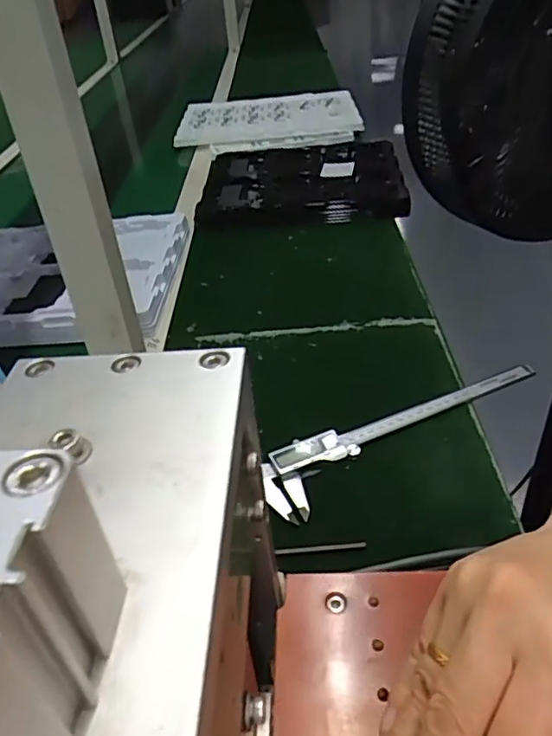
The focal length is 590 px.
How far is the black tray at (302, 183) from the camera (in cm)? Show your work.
Edges: (196, 209), (409, 191)
Physical span ≈ 35.2 cm
Apparent span = sqrt((409 - 196)^2 + (209 - 191)^2) = 214 px
Distance from the camera = focal length * physical span / apparent span = 590 * 35.2 / 214 = 97.0 cm
